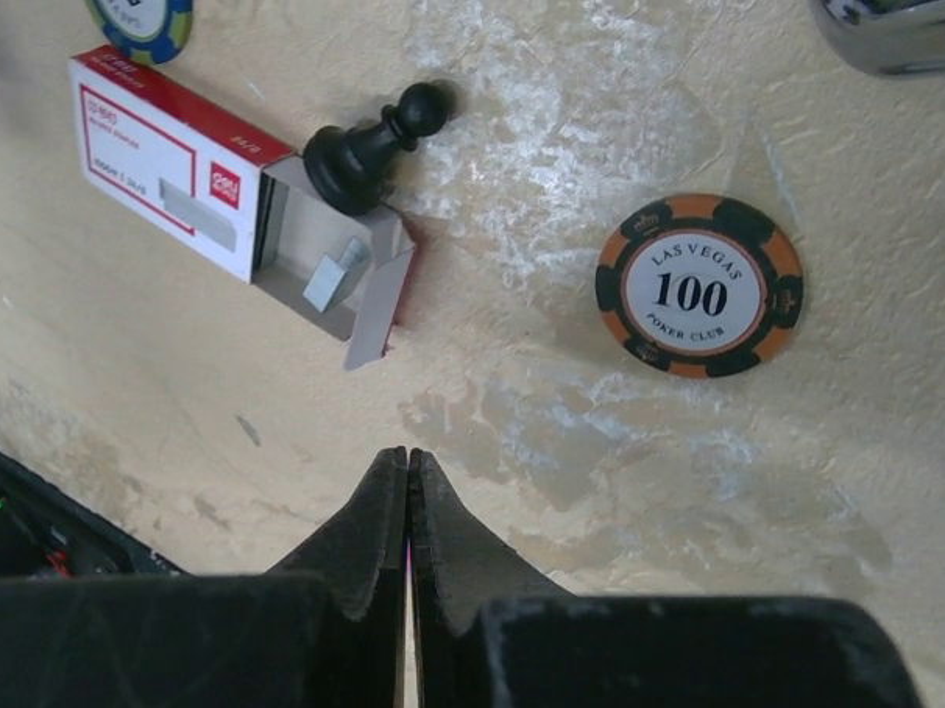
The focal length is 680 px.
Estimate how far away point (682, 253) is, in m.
0.133
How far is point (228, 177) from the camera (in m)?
0.170
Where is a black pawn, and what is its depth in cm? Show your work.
Position in the image: (350, 155)
Edge pixels: (324, 197), (418, 83)
Apparent size = sqrt((418 - 324)^2 + (197 - 83)^2) = 148 px
Real size ≈ 3.1 cm
Distance from the camera = focal length * real size / apparent size = 680 * 3.1 / 148 = 14.2 cm
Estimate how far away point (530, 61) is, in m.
0.132
